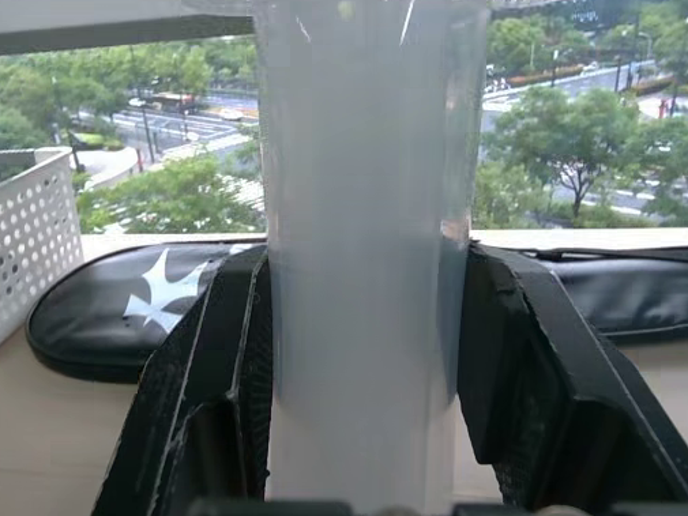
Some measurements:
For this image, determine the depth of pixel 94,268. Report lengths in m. Depth: 0.445 metres.
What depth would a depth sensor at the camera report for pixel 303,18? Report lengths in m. Around 0.073 metres.
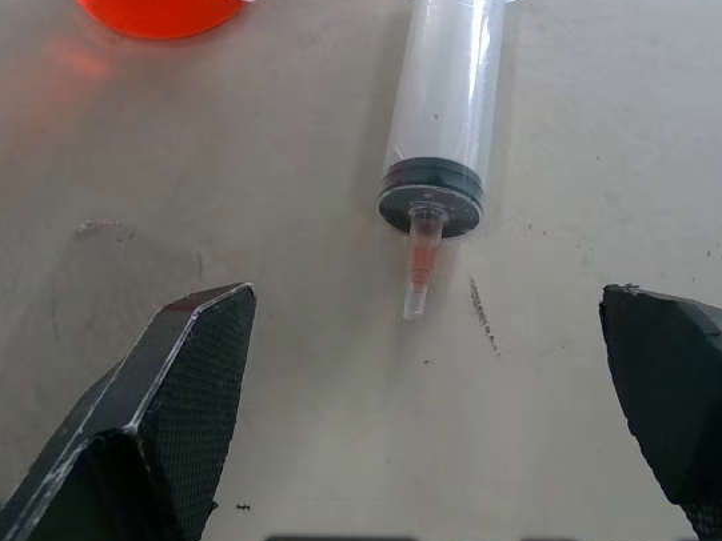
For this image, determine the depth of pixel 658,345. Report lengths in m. Depth: 0.080 metres.
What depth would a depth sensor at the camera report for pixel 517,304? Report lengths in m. Around 0.166 metres.
